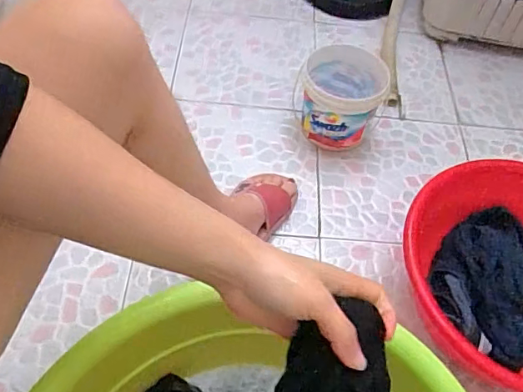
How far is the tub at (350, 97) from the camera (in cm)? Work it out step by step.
Edge pixels: (343, 45), (343, 149)
Real size ≈ 19.6 cm
Apparent size = 149 - 45 = 104 px
Focal length ≈ 520 px
Depth = focal length × real size / apparent size = 520 × 19.6 / 104 = 98.0 cm
